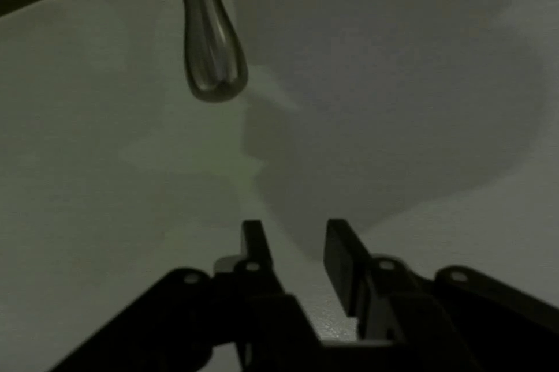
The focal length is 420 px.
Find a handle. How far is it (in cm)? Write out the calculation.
Position in the image: (215, 64)
Edges: (184, 53), (240, 46)
Size in the image = √((240 - 184)² + (53 - 46)²) = 56 px
Physical size ≈ 2.5 cm
Depth = focal length × physical size / size in the image = 420 × 2.5 / 56 = 18.8 cm
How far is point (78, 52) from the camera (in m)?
0.33
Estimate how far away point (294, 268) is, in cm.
33.1
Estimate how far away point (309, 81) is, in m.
0.30
